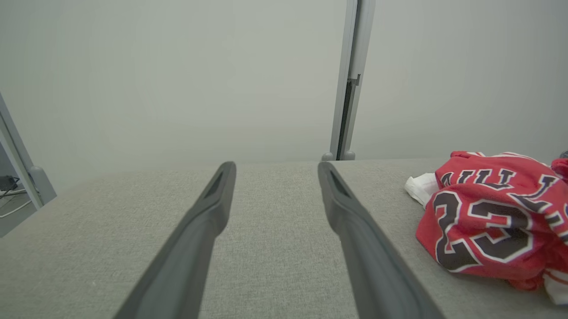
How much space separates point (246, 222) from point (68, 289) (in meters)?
0.187

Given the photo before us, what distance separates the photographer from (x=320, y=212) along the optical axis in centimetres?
29.3

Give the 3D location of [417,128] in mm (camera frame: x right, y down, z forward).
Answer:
(479, -90, 762)

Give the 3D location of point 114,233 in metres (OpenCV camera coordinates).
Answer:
(-0.210, 0.100, 0.264)

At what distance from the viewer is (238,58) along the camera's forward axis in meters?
0.606

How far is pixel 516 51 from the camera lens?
2.175 feet

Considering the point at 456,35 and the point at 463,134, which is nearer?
the point at 456,35

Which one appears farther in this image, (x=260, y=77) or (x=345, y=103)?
(x=345, y=103)

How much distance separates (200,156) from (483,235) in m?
0.707

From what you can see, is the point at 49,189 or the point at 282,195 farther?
the point at 49,189

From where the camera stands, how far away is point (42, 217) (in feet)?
0.988

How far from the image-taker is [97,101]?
615 mm

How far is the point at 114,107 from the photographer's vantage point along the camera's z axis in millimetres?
627

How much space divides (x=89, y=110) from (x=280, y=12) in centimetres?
61.9

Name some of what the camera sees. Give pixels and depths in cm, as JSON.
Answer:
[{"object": "garment", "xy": [492, 217], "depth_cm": 17.8}]

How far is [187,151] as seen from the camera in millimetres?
711

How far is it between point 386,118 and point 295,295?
687 millimetres

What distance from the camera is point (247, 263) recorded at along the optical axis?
0.736ft
